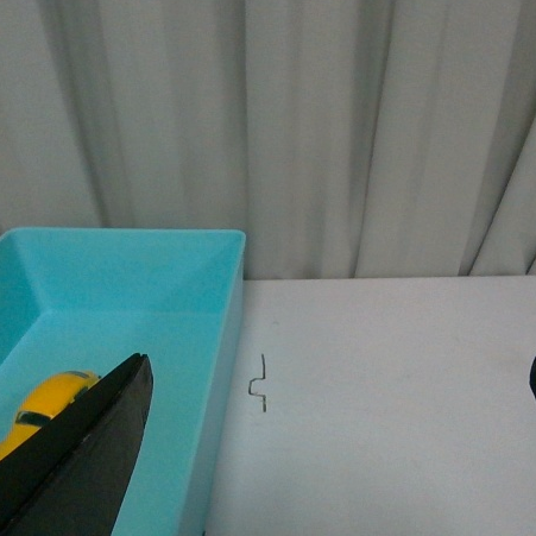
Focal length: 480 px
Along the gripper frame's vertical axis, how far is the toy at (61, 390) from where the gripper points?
0.205 m down.
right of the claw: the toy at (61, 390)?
No.
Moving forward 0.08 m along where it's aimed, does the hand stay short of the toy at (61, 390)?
Yes.
